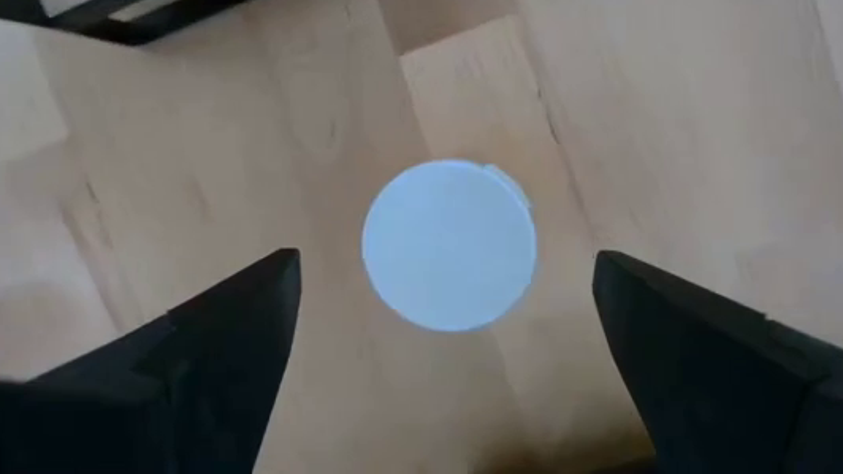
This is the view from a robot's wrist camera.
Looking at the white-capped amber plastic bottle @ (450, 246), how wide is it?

4.5 centimetres

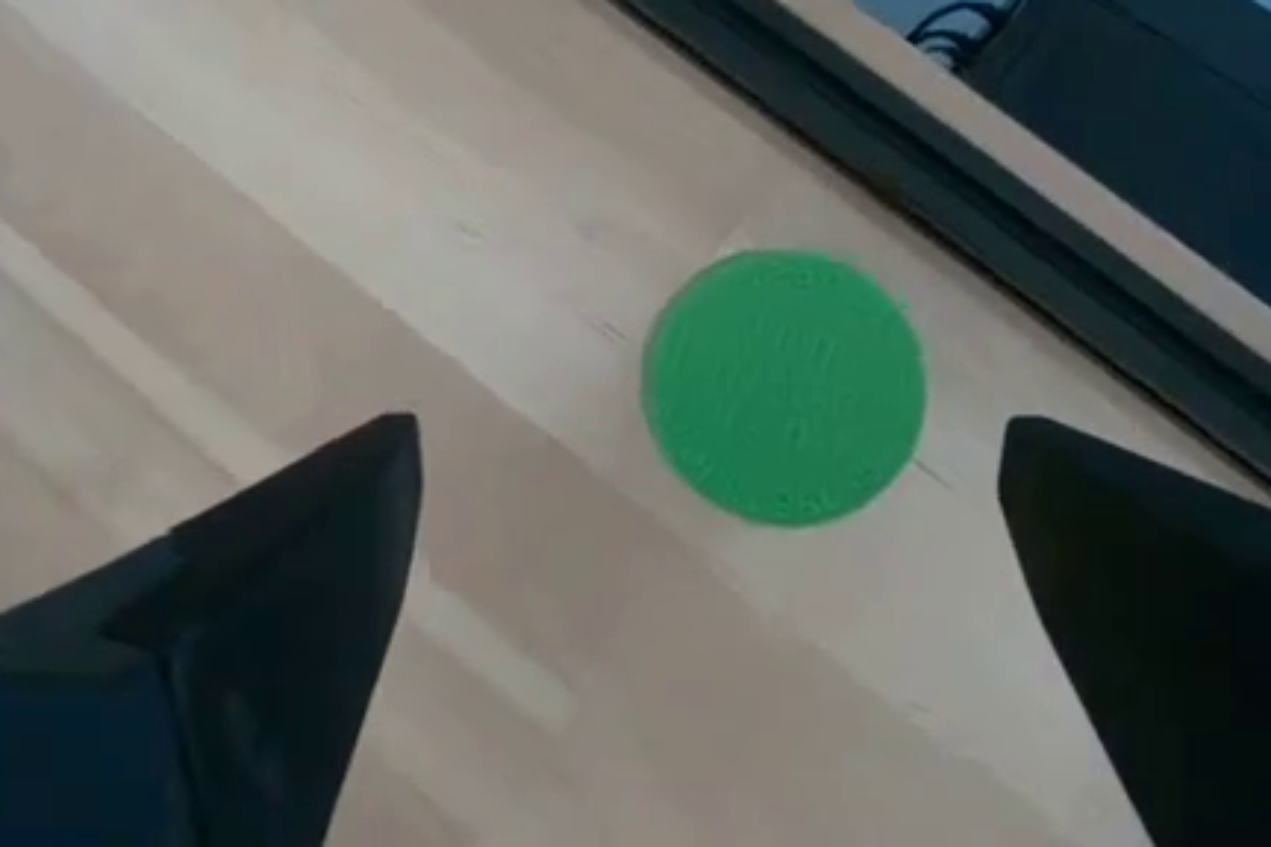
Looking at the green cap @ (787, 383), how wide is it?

4.5 centimetres

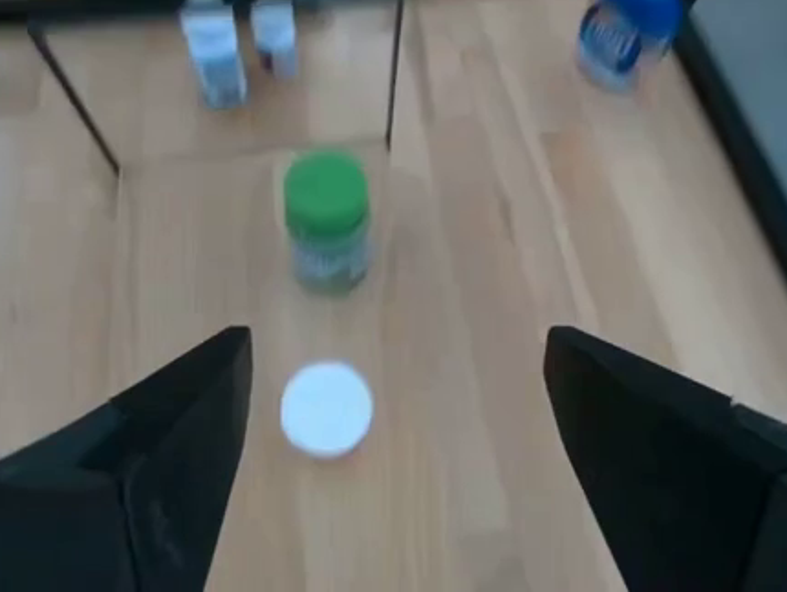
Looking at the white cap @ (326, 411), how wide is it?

4.6 centimetres

